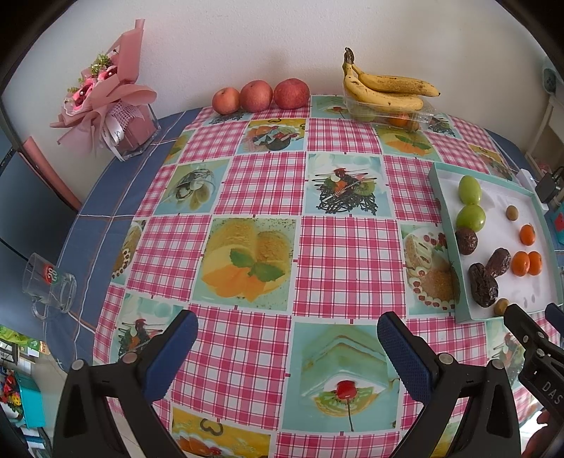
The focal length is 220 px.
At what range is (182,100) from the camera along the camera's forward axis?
46.5cm

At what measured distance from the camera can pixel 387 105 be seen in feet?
0.940

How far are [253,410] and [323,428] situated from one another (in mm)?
71

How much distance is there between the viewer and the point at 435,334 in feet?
0.593

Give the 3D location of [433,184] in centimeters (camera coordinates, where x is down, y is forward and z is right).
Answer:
(-9.3, 25.3, 21.6)

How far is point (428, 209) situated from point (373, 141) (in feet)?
0.502

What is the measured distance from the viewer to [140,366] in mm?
57

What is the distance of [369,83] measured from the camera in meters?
0.301

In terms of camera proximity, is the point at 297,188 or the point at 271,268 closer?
the point at 271,268

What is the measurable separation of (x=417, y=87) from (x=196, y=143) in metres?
0.461

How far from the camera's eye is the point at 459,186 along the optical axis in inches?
9.36

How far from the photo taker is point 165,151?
39.5 cm

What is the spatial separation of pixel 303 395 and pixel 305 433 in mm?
43

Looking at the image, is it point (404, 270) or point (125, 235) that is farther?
point (125, 235)

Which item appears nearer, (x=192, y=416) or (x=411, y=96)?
(x=192, y=416)

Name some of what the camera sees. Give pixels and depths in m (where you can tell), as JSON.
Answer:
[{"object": "clear box", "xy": [388, 115]}, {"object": "tray", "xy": [445, 226], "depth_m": 0.224}, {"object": "checked cloth", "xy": [261, 183], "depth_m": 0.305}, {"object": "glass mug", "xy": [49, 285]}, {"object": "bouquet", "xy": [106, 95]}]

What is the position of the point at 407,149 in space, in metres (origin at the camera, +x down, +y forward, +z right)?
(-0.169, 0.300, 0.209)

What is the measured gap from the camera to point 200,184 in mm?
322
